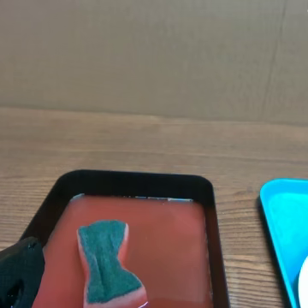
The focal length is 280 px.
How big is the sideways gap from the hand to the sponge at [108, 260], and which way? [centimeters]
For the sponge at [108, 260]: 6.4cm left.
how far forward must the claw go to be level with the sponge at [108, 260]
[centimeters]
Roughly 11.4cm ahead of the tips.
